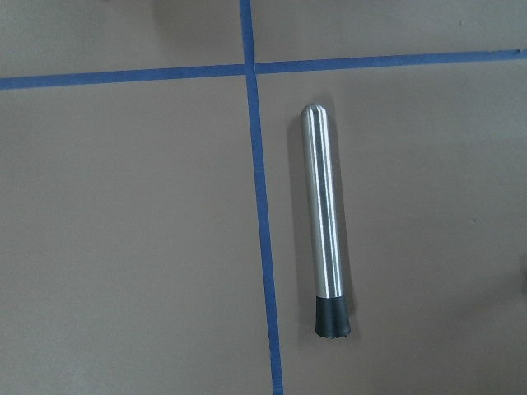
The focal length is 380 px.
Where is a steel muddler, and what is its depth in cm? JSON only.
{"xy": [325, 223], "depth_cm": 34.4}
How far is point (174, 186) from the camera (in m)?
0.344
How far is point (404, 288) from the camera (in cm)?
37.0
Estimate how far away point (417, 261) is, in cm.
37.0
